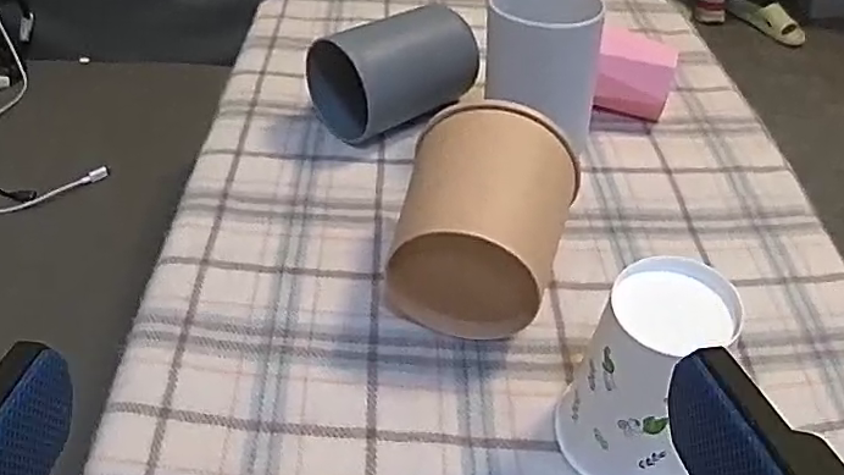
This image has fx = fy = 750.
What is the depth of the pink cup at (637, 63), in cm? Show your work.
True span ≈ 5.9 cm
Edge pixels: (627, 117), (643, 33)
Span in pixels = √((643 - 627)² + (117 - 33)²) = 86 px
Distance from the camera = focal length · true span / span in pixels = 750 · 5.9 / 86 = 51.5 cm
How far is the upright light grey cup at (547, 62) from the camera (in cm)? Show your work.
True span ≈ 6.7 cm
Edge pixels: (486, 55), (597, 69)
Span in pixels = √((597 - 486)² + (69 - 55)²) = 112 px
Distance from the camera = focal length · true span / span in pixels = 750 · 6.7 / 112 = 44.9 cm
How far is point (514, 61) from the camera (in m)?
0.43
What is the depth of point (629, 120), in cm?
50.9
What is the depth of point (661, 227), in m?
0.41
